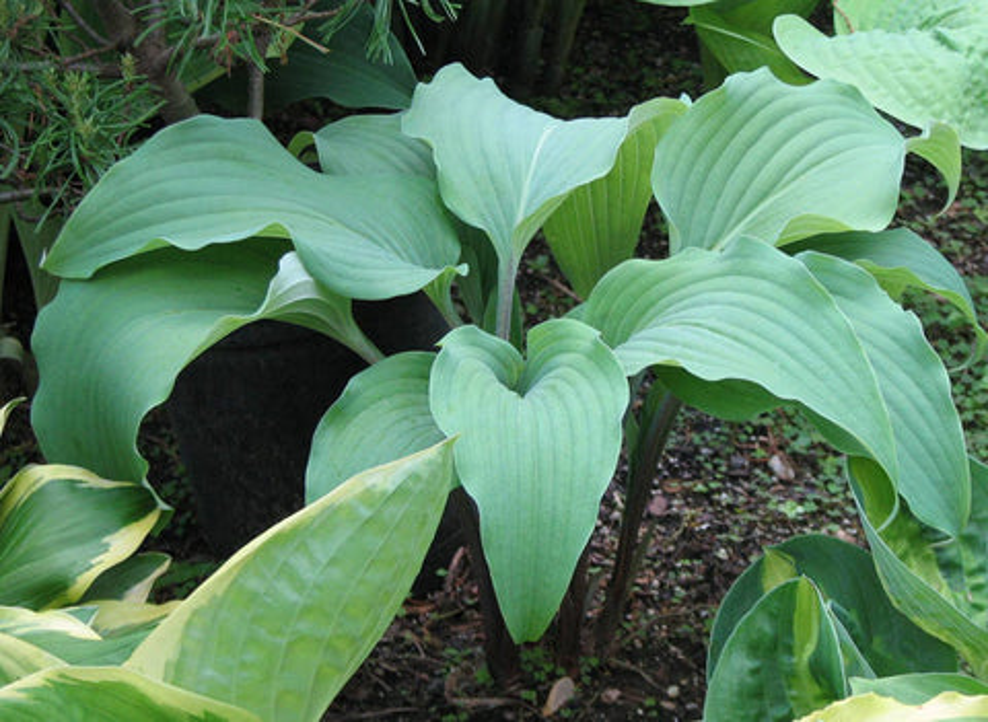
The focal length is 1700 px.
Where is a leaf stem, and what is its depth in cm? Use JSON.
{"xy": [637, 507], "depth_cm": 137.8}
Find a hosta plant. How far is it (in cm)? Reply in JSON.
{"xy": [495, 371], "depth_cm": 122.3}
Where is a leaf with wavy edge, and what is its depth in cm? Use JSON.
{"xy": [260, 202], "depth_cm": 128.4}
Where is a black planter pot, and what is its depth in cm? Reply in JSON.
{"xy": [278, 416], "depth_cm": 144.1}
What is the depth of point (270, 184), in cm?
130.6
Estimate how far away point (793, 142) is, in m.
1.316
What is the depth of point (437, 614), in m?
1.505
